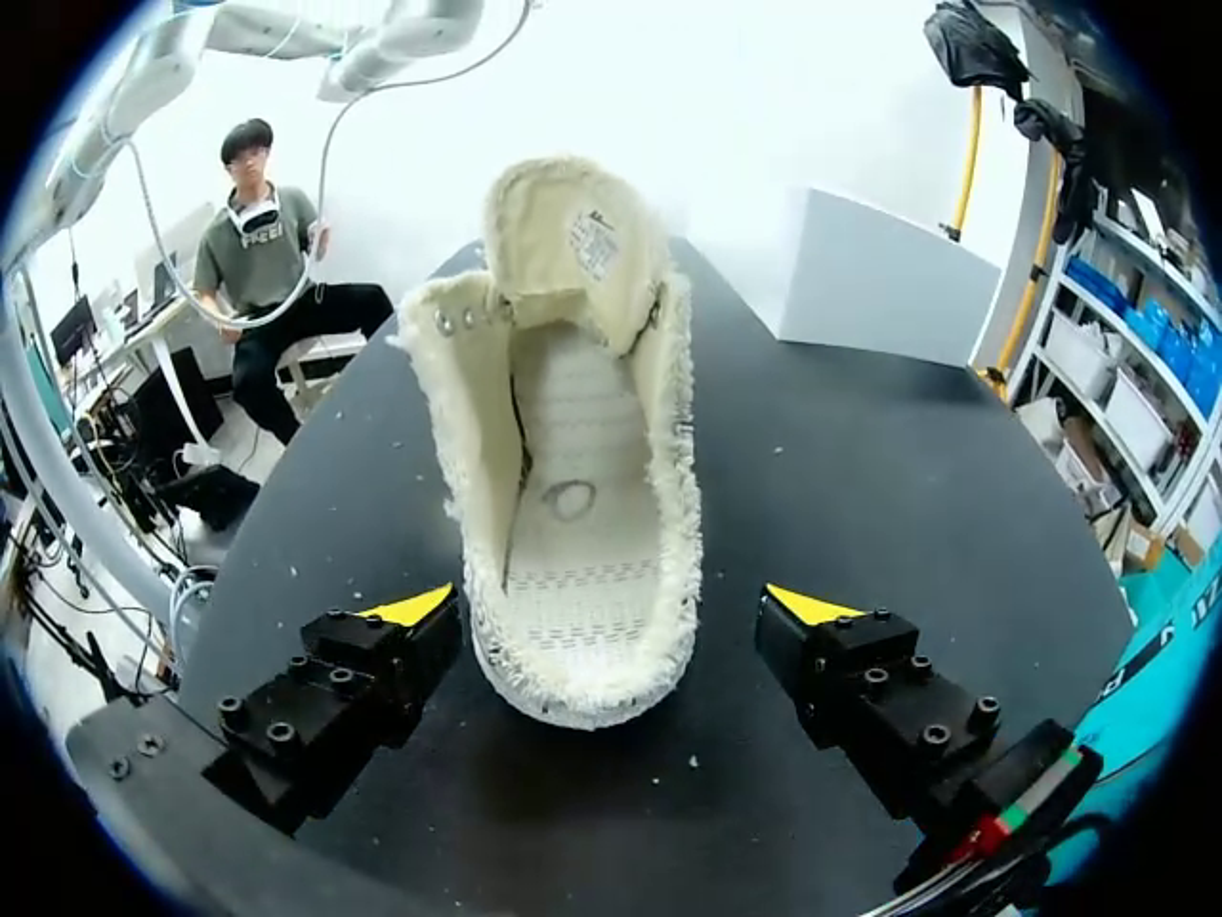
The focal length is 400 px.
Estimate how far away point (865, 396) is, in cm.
27.2
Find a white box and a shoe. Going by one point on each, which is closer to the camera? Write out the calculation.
White box: at (900, 277), depth ≈ 28.0 cm
Shoe: at (573, 461), depth ≈ 19.2 cm
Comparison: 19.2 < 28.0
Closer: shoe
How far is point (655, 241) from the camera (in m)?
0.126
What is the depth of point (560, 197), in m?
0.142
